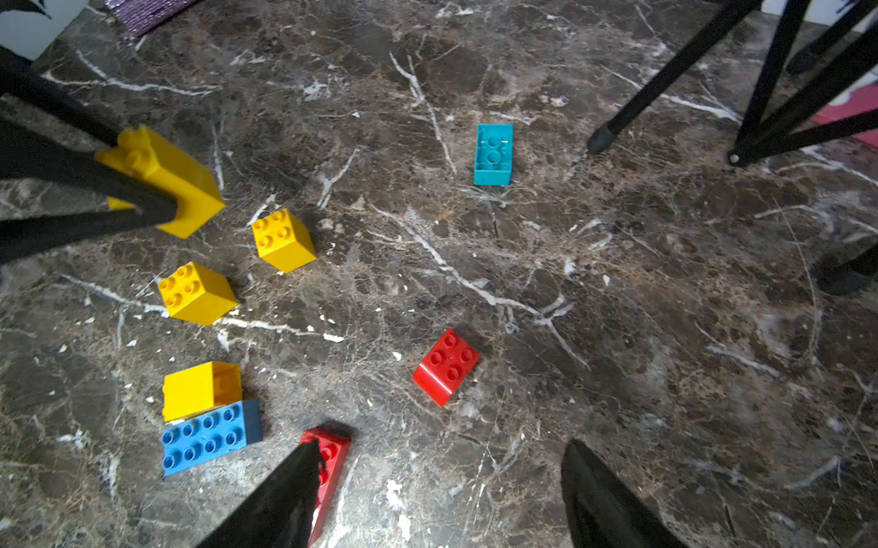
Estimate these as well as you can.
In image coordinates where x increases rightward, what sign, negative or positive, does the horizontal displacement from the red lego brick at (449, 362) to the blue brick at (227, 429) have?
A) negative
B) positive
A) negative
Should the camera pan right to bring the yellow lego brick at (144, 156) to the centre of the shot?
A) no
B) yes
A) no
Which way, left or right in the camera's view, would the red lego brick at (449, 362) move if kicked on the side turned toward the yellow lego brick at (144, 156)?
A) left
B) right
B) right
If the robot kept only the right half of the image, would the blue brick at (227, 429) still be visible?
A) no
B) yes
A) no
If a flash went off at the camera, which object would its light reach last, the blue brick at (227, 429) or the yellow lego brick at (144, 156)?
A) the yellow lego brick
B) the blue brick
B) the blue brick
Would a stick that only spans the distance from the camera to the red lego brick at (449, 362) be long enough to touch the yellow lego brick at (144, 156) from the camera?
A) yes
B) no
A) yes
